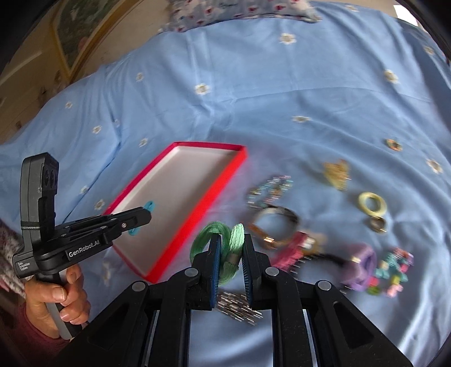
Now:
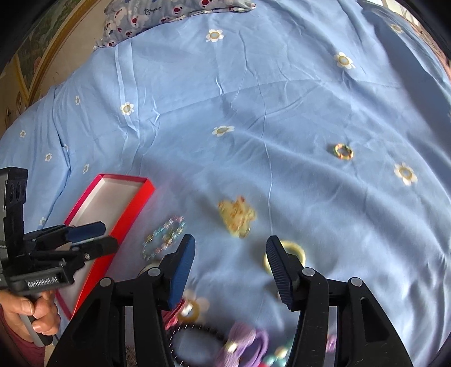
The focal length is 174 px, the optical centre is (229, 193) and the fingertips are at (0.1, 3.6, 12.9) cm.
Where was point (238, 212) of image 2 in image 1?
[342, 169]
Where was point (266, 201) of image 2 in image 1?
[353, 167]
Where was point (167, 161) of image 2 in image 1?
[257, 135]
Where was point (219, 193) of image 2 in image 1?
[317, 160]
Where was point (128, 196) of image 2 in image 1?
[217, 162]
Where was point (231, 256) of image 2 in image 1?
[335, 202]
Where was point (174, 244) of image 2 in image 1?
[286, 196]
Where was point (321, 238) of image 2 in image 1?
[390, 192]
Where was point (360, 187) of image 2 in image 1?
[408, 167]
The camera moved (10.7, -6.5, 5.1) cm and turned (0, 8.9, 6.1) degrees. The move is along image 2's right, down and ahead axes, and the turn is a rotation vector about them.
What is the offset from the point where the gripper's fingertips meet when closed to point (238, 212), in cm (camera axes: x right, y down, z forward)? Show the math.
Match in image 1: (342, 169)
Lens distortion: too large to triangulate
Depth: about 17.2 cm
Right of the camera = (x - centre x) * depth / focal length = (238 - 229) * 17.2 / 174 = 0.9 cm
Down from the camera = (y - centre y) * depth / focal length = (212 - 193) * 17.2 / 174 = 1.9 cm
Offset = (right, down, depth) - fingertips = (0.9, 1.9, 17.2) - (0.1, 3.6, 12.9) = (0.8, -1.7, 4.3) cm
If I closed now, would that point be between the fingertips? no
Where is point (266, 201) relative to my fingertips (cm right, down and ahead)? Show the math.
Match in image 1: (353, 167)
Lens distortion: too large to triangulate
Depth: about 18.8 cm
Right of the camera = (x - centre x) * depth / focal length = (266 - 229) * 18.8 / 174 = 4.0 cm
Down from the camera = (y - centre y) * depth / focal length = (201 - 193) * 18.8 / 174 = 0.9 cm
Offset = (right, down, depth) - fingertips = (4.0, 0.9, 18.8) - (0.1, 3.6, 12.9) = (3.9, -2.7, 5.9) cm
If I closed now, would that point be between the fingertips? no
